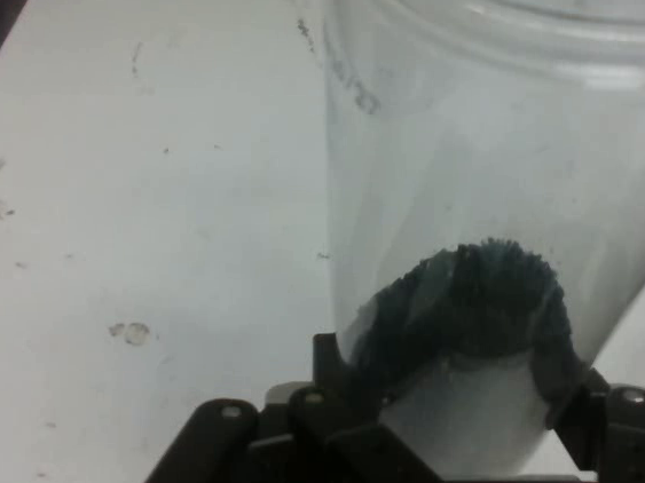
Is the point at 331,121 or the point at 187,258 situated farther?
the point at 331,121

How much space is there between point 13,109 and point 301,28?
200 mm

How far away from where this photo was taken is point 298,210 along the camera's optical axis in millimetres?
386

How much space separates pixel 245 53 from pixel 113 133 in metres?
0.106

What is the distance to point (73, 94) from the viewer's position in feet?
1.518

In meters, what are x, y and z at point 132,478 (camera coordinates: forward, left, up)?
(0.302, 0.082, -0.103)

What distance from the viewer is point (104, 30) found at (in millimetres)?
503

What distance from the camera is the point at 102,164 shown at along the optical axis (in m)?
0.421

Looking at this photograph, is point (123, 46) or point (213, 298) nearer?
point (213, 298)

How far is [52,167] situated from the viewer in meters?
0.423

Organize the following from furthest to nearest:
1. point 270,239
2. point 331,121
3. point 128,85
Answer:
point 128,85 > point 331,121 > point 270,239

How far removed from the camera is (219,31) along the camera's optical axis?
0.490m

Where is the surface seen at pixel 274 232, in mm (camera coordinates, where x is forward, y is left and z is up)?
(378, 26, 5)

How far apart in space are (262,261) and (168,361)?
7.1 cm

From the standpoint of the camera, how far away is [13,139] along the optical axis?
0.441 m

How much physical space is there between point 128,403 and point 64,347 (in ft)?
0.161

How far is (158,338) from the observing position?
34.3 centimetres
